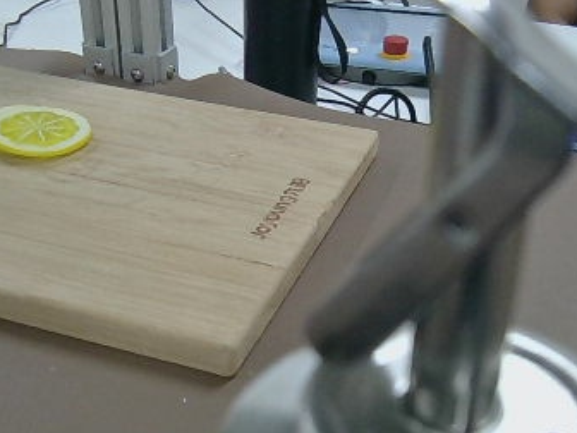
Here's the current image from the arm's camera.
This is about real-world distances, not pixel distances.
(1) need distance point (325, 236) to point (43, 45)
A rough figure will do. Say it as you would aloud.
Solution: seventy-two centimetres
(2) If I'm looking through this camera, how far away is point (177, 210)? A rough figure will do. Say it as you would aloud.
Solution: forty-two centimetres
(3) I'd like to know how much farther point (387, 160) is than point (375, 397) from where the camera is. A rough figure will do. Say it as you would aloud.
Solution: thirty-five centimetres
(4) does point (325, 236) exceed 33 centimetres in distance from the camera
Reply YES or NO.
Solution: YES
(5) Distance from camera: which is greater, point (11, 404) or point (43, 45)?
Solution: point (43, 45)
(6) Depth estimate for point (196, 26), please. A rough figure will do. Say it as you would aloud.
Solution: one hundred eleven centimetres
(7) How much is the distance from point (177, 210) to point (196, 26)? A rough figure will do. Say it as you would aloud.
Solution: seventy-four centimetres
